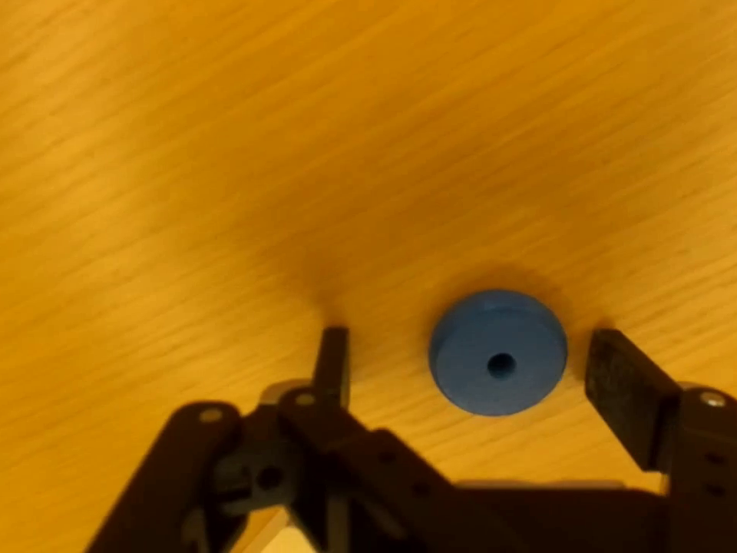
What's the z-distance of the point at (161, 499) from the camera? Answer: Roughly 8.9 centimeters from the viewpoint.
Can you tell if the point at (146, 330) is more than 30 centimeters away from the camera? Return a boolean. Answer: False
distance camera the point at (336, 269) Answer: It's 15.3 centimeters away.
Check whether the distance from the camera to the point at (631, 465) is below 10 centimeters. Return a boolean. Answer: False
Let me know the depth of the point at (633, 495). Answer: The point at (633, 495) sits about 9.4 centimeters away.
